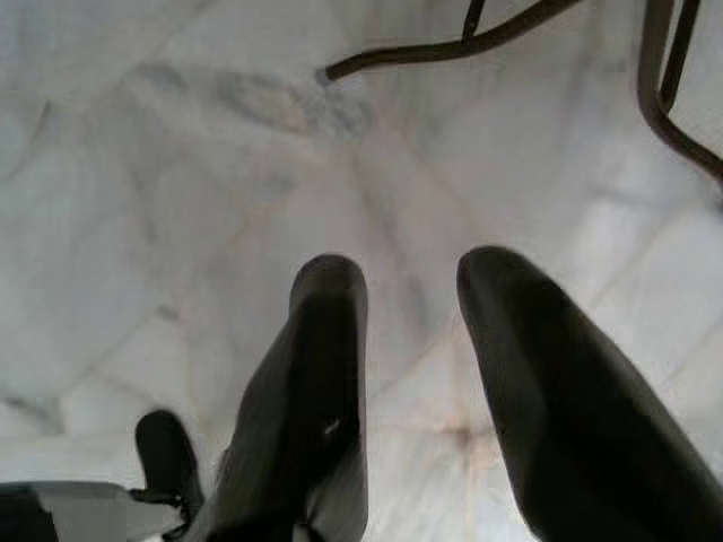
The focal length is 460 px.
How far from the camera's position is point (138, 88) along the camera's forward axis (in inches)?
28.26

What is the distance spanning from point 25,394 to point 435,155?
0.710m

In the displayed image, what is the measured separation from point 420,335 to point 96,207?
0.532m

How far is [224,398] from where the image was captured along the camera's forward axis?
2.161 feet

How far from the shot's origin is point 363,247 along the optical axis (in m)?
0.677

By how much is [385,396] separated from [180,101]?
556mm

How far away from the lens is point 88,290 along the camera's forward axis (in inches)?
26.76

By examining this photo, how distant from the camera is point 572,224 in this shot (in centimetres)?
67.6

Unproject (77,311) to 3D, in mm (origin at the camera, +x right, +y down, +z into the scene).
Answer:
(-422, 64, 677)

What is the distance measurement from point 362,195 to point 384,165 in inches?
2.31

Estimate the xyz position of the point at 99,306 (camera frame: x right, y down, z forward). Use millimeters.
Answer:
(-388, 57, 677)

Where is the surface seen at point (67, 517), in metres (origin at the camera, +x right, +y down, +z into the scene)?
(-0.272, 0.234, 0.423)

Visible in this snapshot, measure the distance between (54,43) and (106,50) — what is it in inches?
4.07

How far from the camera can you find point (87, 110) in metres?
0.720

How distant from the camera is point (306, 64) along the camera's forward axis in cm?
70.6

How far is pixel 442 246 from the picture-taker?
676mm

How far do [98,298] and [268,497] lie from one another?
0.685m

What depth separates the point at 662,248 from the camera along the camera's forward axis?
2.188 feet
